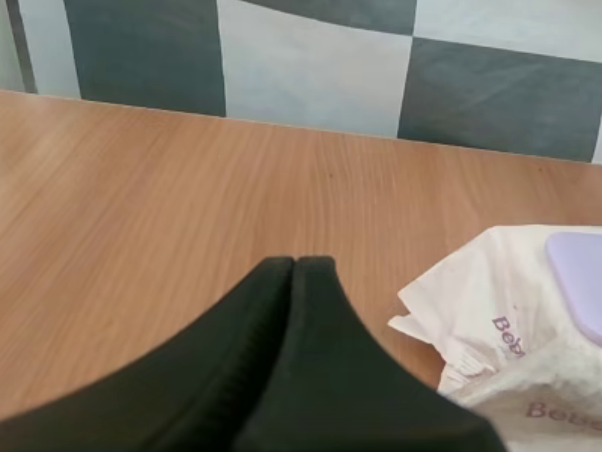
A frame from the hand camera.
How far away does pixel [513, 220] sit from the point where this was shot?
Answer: 370 millimetres
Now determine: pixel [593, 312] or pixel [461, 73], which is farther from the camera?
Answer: Pixel [461, 73]
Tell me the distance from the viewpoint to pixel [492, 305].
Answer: 249 millimetres
